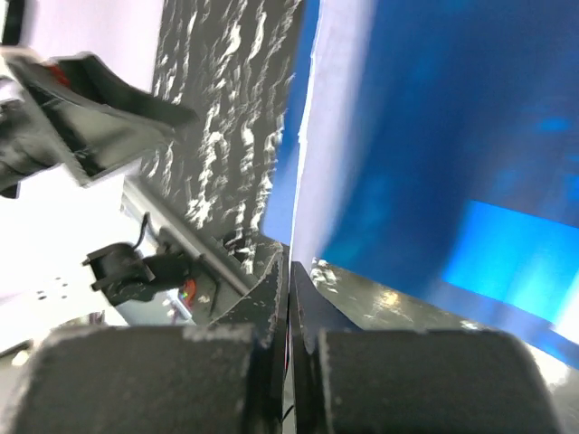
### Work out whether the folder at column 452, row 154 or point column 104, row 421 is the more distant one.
the folder at column 452, row 154

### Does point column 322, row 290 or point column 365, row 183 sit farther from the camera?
point column 365, row 183

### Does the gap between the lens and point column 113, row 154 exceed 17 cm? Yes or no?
yes

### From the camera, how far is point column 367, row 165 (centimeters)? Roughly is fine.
36 cm

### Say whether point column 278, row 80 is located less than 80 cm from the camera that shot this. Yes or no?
yes

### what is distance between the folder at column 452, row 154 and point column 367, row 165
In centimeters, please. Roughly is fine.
8 cm

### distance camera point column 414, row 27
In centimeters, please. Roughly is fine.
31 cm

